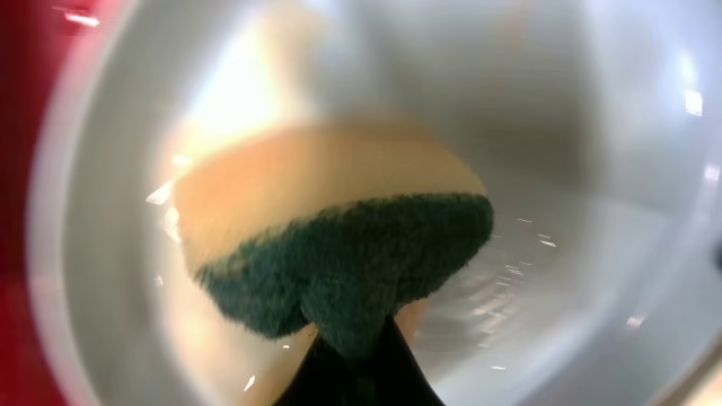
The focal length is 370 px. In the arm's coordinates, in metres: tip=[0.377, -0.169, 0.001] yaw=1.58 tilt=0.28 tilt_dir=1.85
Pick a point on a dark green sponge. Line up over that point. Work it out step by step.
Dark green sponge: at (329, 272)
Where the gripper would land: (358, 333)
Gap right in the image ≈ -0.007 m
Gap up in the image ≈ 0.021 m
Image right, in the arm's axes = (cos(yaw), sin(yaw)) = (cos(1.58), sin(1.58)) = (-0.009, 1.000)
Image up, in the arm's axes = (-sin(yaw), cos(yaw)) = (-1.000, -0.009)
Move = gap right × image right + gap up × image up = -0.007 × (-0.009, 1.000) + 0.021 × (-1.000, -0.009) = (-0.021, -0.007) m
Target = tip + move = (0.377, -0.169) + (-0.021, -0.007) = (0.356, -0.176) m
Distance to move = √((-0.021)² + (-0.007)²) = 0.022 m
Lined up already (within 0.02 m)? 0.022 ≥ 0.02, so no
